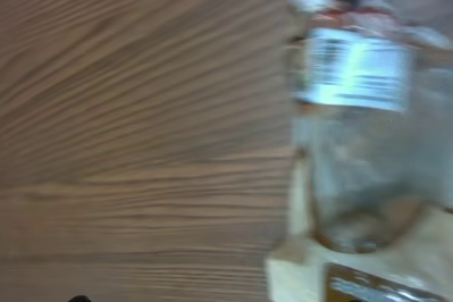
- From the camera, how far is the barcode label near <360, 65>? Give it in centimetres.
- 19 cm
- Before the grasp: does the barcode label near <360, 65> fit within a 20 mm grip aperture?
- No
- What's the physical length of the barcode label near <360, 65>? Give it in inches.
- 2 in
